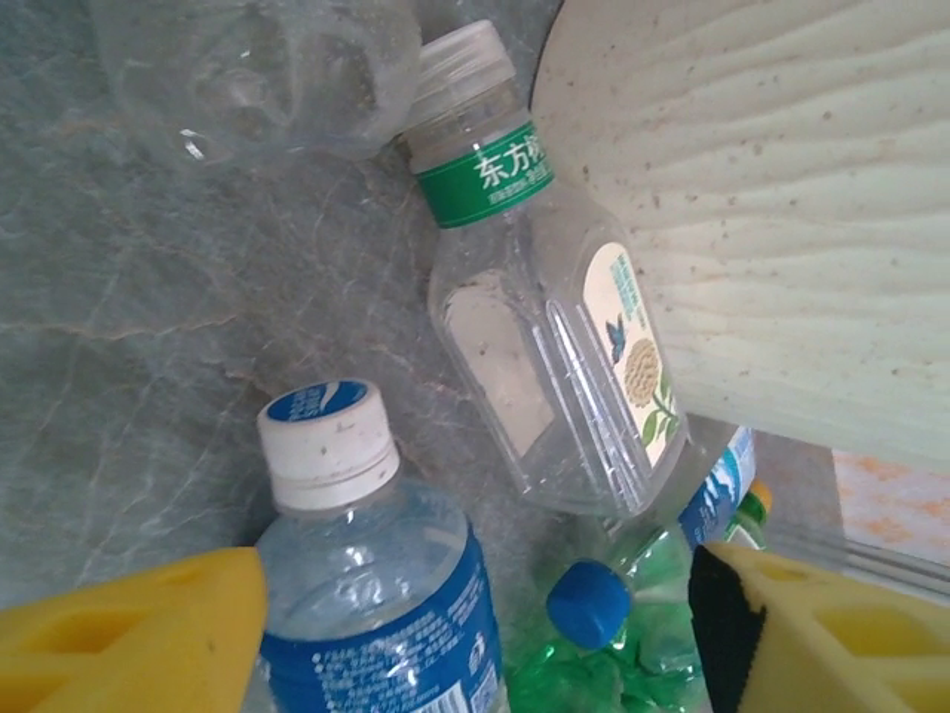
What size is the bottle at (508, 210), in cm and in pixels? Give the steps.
Actual size ≈ 15.8 cm
Opposite edges: (453, 33), (604, 515)
Apparent size = √((604 - 453)² + (515 - 33)²) = 505 px
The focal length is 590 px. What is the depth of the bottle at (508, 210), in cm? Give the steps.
Distance from the camera = focal length · actual size / apparent size = 590 · 15.8 / 505 = 18.5 cm
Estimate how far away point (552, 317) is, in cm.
17.2
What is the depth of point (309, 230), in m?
0.170
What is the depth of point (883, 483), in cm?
71.3
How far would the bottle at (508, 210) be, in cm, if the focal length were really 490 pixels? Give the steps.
Distance from the camera = focal length · actual size / apparent size = 490 · 15.8 / 505 = 15.3 cm
